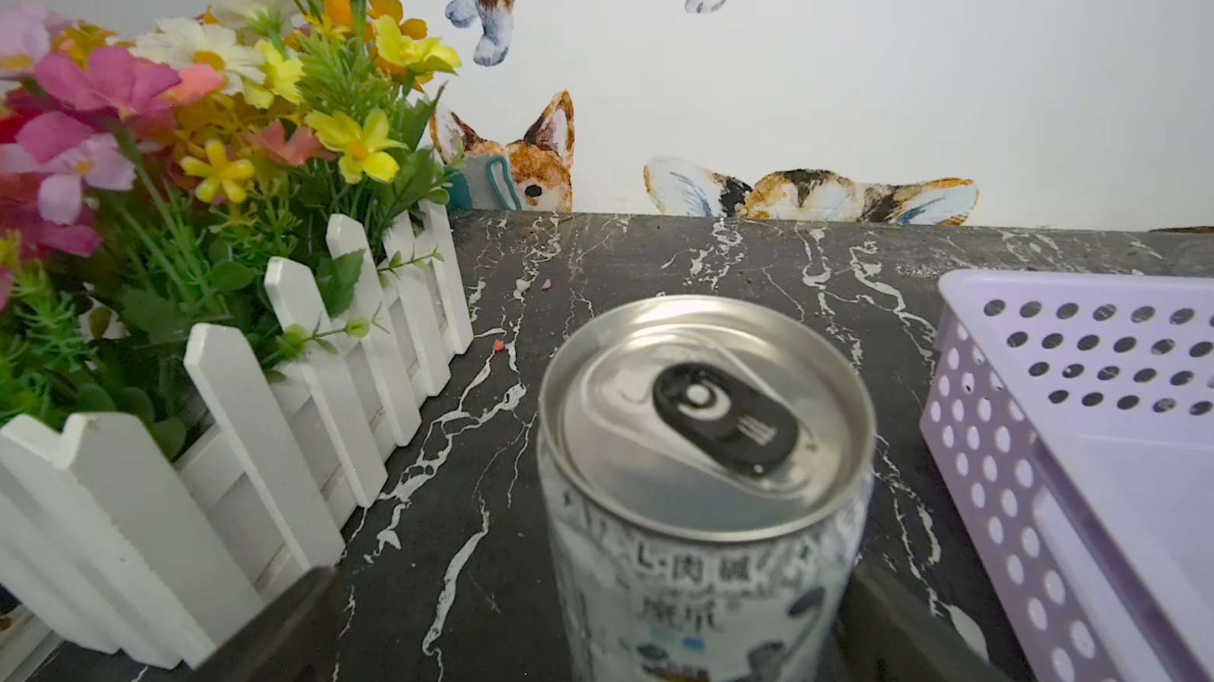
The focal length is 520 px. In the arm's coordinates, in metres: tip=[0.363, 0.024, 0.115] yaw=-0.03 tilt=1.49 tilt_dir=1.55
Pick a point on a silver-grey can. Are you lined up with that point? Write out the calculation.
Silver-grey can: at (708, 612)
Going straight down, the gripper lands at: (598, 593)
Error right in the image ≈ 0.015 m
Error up in the image ≈ -0.016 m
Image right, in the arm's axes = (cos(yaw), sin(yaw)) = (cos(-0.03), sin(-0.03)) = (1.000, -0.030)
Image up, in the arm's axes = (-sin(yaw), cos(yaw)) = (0.030, 1.000)
Move = error right × image right + error up × image up = 0.015 × (1.000, -0.030) + (-0.016) × (0.030, 1.000) = (0.015, -0.016) m
New position = tip + move = (0.363, 0.024) + (0.015, -0.016) = (0.378, 0.008) m
Distance to move = √(0.015² + (-0.016)²) = 0.022 m
Lined up (within 0.02 m)? 0.022 ≥ 0.02, so no
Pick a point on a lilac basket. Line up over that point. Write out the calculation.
Lilac basket: at (1140, 413)
Going straight down, the gripper lands at: (598, 593)
Error right in the image ≈ 0.251 m
Error up in the image ≈ 0.126 m
Image right, in the arm's axes = (cos(yaw), sin(yaw)) = (cos(-0.03), sin(-0.03)) = (1.000, -0.030)
Image up, in the arm's axes = (-sin(yaw), cos(yaw)) = (0.030, 1.000)
Move = error right × image right + error up × image up = 0.251 × (1.000, -0.030) + 0.126 × (0.030, 1.000) = (0.255, 0.118) m
New position = tip + move = (0.363, 0.024) + (0.255, 0.118) = (0.618, 0.142) m
Distance to move = √(0.255² + 0.118²) = 0.281 m
Lined up already (within 0.02 m)? 0.281 ≥ 0.02, so no
